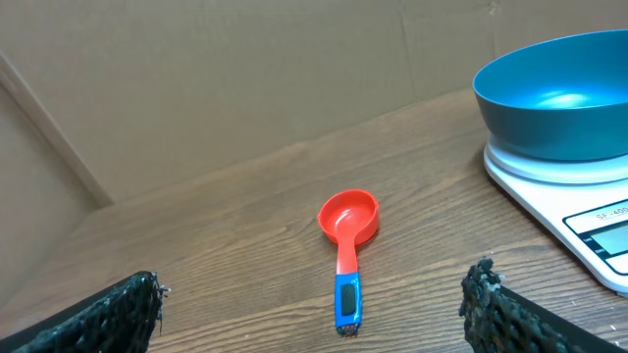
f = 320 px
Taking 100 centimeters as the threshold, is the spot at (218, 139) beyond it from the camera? no
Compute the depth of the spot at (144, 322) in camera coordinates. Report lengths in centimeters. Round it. 9
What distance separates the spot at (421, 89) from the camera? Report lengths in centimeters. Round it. 58
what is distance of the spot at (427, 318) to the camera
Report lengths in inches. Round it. 10
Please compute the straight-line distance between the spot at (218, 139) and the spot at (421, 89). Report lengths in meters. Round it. 0.39
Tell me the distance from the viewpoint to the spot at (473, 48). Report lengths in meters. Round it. 0.55
